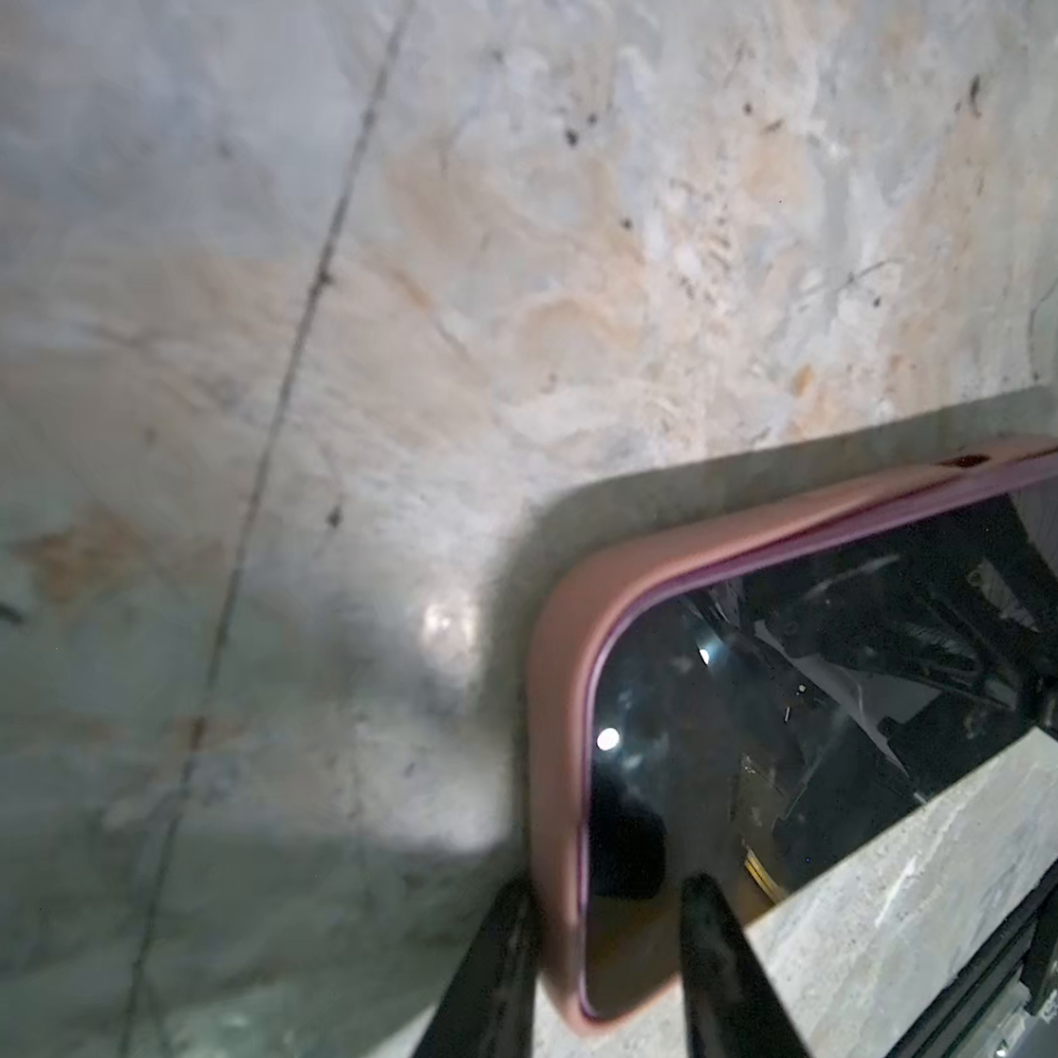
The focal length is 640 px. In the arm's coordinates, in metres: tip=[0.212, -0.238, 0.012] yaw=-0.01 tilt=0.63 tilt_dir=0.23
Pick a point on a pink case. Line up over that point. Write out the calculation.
Pink case: pixel (561, 644)
Going straight down, the gripper lands at: (597, 910)
Gap right in the picture: about -0.006 m
Gap up in the picture: about 0.043 m
Picture right, in the arm's axes = (cos(yaw), sin(yaw)) = (cos(-0.01), sin(-0.01)) = (1.000, -0.010)
Picture up, in the arm's axes = (-sin(yaw), cos(yaw)) = (0.010, 1.000)
Move = gap right * picture right + gap up * picture up = -0.006 * (1.000, -0.010) + 0.043 * (0.010, 1.000) = (-0.006, 0.043) m
New position = tip + move = (0.212, -0.238) + (-0.006, 0.043) = (0.206, -0.195) m
Length of the move = sqrt((-0.006)^2 + 0.043^2) = 0.043 m
Lined up already (within 0.02 m)? 0.043 >= 0.02, so no
